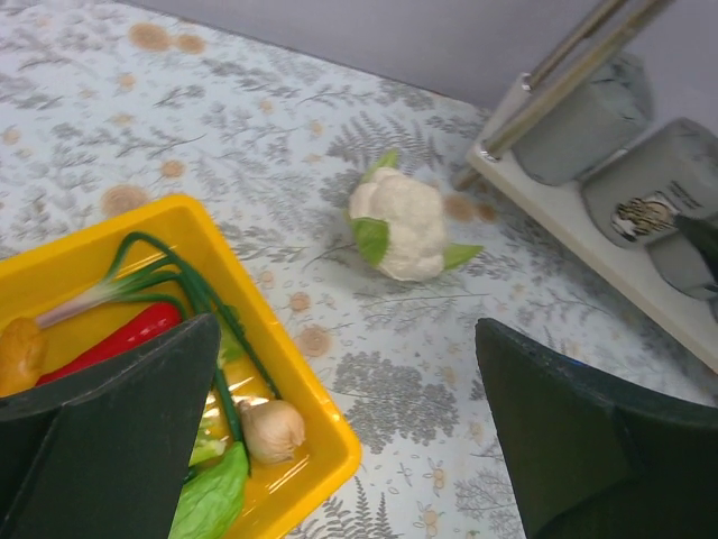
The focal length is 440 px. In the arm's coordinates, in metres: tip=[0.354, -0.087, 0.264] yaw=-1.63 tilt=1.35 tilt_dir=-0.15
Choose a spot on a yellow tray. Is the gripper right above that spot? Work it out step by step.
Yellow tray: pixel (46, 275)
Where the gripper would land: (234, 416)
Gap right in the picture ≈ -0.142 m
Gap up in the picture ≈ 0.078 m
Picture right, in the arm's axes = (cos(yaw), sin(yaw)) = (cos(-1.63), sin(-1.63)) = (-0.059, -0.998)
Picture up, in the arm's axes = (-sin(yaw), cos(yaw)) = (0.998, -0.059)
Move = gap right × picture right + gap up × picture up = -0.142 × (-0.059, -0.998) + 0.078 × (0.998, -0.059) = (0.086, 0.137) m
Target = tip + move = (0.354, -0.087) + (0.086, 0.137) = (0.440, 0.050) m
Length of the move = √(0.086² + 0.137²) = 0.162 m
Lined up (within 0.02 m)? 0.162 ≥ 0.02, so no
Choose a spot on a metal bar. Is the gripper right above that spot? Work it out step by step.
Metal bar: pixel (495, 146)
Where the gripper would land: (234, 416)
Gap right in the picture ≈ 0.231 m
Gap up in the picture ≈ 0.285 m
Picture right, in the arm's axes = (cos(yaw), sin(yaw)) = (cos(-1.63), sin(-1.63)) = (-0.059, -0.998)
Picture up, in the arm's axes = (-sin(yaw), cos(yaw)) = (0.998, -0.059)
Move = gap right × picture right + gap up × picture up = 0.231 × (-0.059, -0.998) + 0.285 × (0.998, -0.059) = (0.271, -0.247) m
Target = tip + move = (0.354, -0.087) + (0.271, -0.247) = (0.625, -0.334) m
Length of the move = √(0.271² + (-0.247)²) = 0.367 m
Lined up (within 0.02 m)? 0.367 ≥ 0.02, so no
